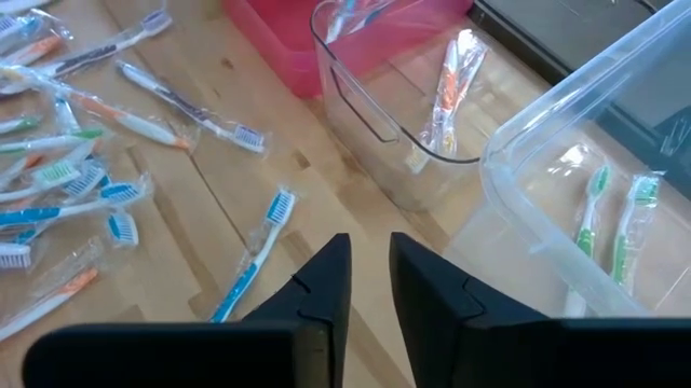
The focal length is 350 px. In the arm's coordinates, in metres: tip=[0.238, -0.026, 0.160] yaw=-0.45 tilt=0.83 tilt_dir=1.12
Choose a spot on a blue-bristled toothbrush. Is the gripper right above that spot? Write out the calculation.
Blue-bristled toothbrush: at (641, 197)
Going straight down, the gripper lands at: (358, 320)
Offset right in the image ≈ 0.256 m
Offset up in the image ≈ 0.104 m
Image right, in the arm's axes = (cos(yaw), sin(yaw)) = (cos(-0.45), sin(-0.45)) = (0.900, -0.435)
Image up, in the arm's axes = (-sin(yaw), cos(yaw)) = (0.435, 0.900)
Move = offset right × image right + offset up × image up = 0.256 × (0.900, -0.435) + 0.104 × (0.435, 0.900) = (0.276, -0.018) m
Target = tip + move = (0.238, -0.026) + (0.276, -0.018) = (0.514, -0.044) m
Distance to move = √(0.276² + (-0.018)²) = 0.277 m
Lined up (within 0.02 m)? 0.277 ≥ 0.02, so no
